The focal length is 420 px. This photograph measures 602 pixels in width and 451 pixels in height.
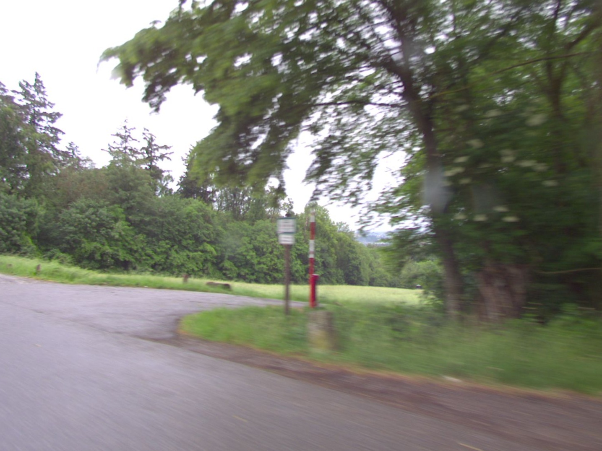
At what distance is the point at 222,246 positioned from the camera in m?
78.4

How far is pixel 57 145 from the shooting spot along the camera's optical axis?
6940cm

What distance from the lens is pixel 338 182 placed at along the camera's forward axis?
1195 centimetres

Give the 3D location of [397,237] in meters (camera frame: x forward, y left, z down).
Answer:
(15.46, -3.46, 0.43)

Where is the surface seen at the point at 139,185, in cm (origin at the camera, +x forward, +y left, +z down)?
(6504, 2566, -626)

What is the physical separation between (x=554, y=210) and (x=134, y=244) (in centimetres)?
6229

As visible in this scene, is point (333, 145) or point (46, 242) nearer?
point (333, 145)

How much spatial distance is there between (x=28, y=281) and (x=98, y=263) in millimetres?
48207

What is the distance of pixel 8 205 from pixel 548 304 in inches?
2196

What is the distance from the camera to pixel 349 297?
78.1 ft

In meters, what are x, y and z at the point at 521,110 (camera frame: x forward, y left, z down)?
(8.17, -4.16, -2.12)

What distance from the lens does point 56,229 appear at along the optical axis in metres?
59.4

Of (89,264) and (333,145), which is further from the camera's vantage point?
(89,264)

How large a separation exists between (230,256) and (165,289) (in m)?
65.2

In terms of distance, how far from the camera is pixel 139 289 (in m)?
13.2

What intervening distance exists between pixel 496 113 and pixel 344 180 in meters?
5.53

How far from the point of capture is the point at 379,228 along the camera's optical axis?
15100mm

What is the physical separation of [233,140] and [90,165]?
62022mm

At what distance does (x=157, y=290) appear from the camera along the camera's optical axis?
13.4 metres

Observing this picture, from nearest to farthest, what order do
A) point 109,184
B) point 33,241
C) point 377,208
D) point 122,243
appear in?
point 377,208 → point 33,241 → point 122,243 → point 109,184

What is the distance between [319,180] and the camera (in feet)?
37.9

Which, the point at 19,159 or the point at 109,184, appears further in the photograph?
the point at 109,184

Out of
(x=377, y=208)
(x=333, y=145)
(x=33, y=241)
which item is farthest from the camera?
(x=33, y=241)
